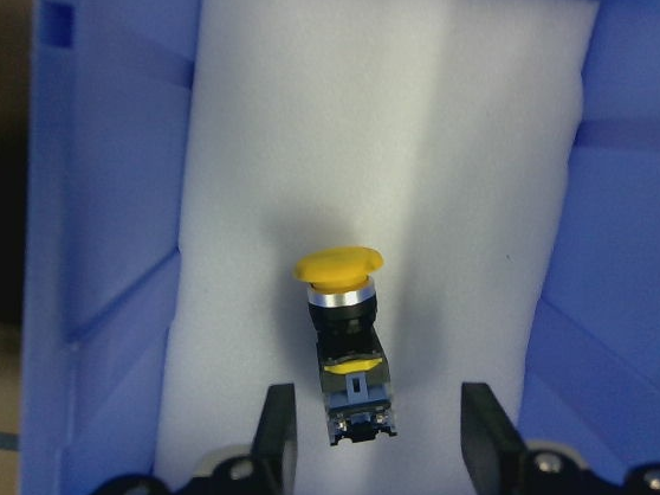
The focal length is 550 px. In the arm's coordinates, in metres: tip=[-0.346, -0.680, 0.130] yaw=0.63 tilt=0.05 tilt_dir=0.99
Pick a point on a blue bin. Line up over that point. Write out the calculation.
Blue bin: pixel (620, 384)
Spot straight below the gripper: (359, 343)
Error right in the image ≈ 0.092 m
Error up in the image ≈ -0.008 m
Image right, in the arm's axes = (cos(yaw), sin(yaw)) = (cos(0.63), sin(0.63)) = (0.808, 0.589)
Image up, in the arm's axes = (-sin(yaw), cos(yaw)) = (-0.589, 0.808)
Move = error right × image right + error up × image up = 0.092 × (0.808, 0.589) + (-0.008) × (-0.589, 0.808) = (0.079, 0.048) m
Target = tip + move = (-0.346, -0.680) + (0.079, 0.048) = (-0.267, -0.632) m
Length of the move = √(0.079² + 0.048²) = 0.092 m
Lined up before the move (within 0.02 m)? 0.092 ≥ 0.02, so no
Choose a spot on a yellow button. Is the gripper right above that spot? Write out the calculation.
Yellow button: pixel (338, 269)
Spot straight below the gripper: (359, 343)
Error right in the image ≈ -0.008 m
Error up in the image ≈ 0.032 m
Image right, in the arm's axes = (cos(yaw), sin(yaw)) = (cos(0.63), sin(0.63)) = (0.808, 0.589)
Image up, in the arm's axes = (-sin(yaw), cos(yaw)) = (-0.589, 0.808)
Move = error right × image right + error up × image up = -0.008 × (0.808, 0.589) + 0.032 × (-0.589, 0.808) = (-0.025, 0.021) m
Target = tip + move = (-0.346, -0.680) + (-0.025, 0.021) = (-0.371, -0.659) m
Length of the move = √((-0.025)² + 0.021²) = 0.033 m
Lined up (within 0.02 m)? 0.033 ≥ 0.02, so no
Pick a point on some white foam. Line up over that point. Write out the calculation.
White foam: pixel (388, 108)
Spot straight below the gripper: (359, 343)
Error right in the image ≈ 0.017 m
Error up in the image ≈ 0.099 m
Image right, in the arm's axes = (cos(yaw), sin(yaw)) = (cos(0.63), sin(0.63)) = (0.808, 0.589)
Image up, in the arm's axes = (-sin(yaw), cos(yaw)) = (-0.589, 0.808)
Move = error right × image right + error up × image up = 0.017 × (0.808, 0.589) + 0.099 × (-0.589, 0.808) = (-0.045, 0.090) m
Target = tip + move = (-0.346, -0.680) + (-0.045, 0.090) = (-0.391, -0.590) m
Length of the move = √((-0.045)² + 0.090²) = 0.101 m
Lined up before the move (within 0.02 m)? 0.101 ≥ 0.02, so no
